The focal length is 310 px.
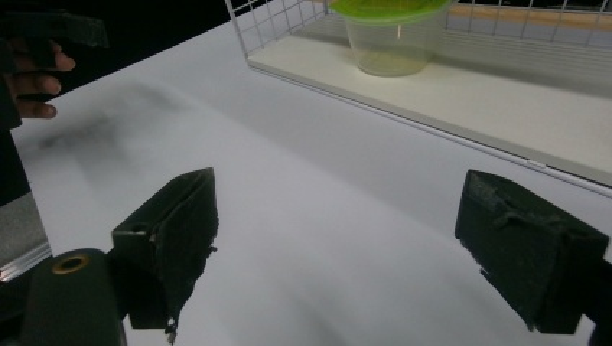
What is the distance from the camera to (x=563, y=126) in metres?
0.211

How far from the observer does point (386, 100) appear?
0.904ft

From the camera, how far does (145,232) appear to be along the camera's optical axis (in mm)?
62

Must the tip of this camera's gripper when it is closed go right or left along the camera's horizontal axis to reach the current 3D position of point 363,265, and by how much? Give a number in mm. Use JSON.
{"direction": "right", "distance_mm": 24}

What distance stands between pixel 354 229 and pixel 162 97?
0.318 m

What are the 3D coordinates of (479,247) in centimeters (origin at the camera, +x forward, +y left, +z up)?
(8.3, -4.6, -2.0)

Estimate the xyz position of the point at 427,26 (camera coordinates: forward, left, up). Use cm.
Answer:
(26.4, -10.4, 12.4)

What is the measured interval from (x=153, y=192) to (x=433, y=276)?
0.729 ft

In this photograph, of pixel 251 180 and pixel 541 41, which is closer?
pixel 251 180

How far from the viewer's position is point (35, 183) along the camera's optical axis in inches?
12.10

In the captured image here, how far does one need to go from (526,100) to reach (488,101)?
0.026 metres

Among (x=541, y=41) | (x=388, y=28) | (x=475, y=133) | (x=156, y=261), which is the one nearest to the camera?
(x=156, y=261)

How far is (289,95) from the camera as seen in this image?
34.0cm

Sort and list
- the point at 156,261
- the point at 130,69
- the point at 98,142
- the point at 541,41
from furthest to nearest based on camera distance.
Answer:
1. the point at 130,69
2. the point at 98,142
3. the point at 541,41
4. the point at 156,261

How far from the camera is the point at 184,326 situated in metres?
0.175

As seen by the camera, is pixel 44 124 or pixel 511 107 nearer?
pixel 511 107

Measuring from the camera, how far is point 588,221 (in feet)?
0.574

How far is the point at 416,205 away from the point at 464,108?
97 mm

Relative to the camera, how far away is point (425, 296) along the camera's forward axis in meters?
0.162

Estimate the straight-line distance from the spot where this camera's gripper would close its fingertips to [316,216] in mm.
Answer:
104

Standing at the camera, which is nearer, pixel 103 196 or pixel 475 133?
pixel 475 133

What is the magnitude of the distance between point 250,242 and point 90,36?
26.1 cm

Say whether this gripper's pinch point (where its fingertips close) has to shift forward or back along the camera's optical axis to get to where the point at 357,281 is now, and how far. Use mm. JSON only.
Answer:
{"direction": "forward", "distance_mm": 63}

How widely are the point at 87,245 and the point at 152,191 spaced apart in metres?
0.061

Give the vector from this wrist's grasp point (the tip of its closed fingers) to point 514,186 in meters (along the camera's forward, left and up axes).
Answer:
(-0.034, -0.044, 0.003)

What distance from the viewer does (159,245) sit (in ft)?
0.210

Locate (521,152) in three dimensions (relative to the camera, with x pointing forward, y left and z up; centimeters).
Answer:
(20.8, -14.5, 1.4)
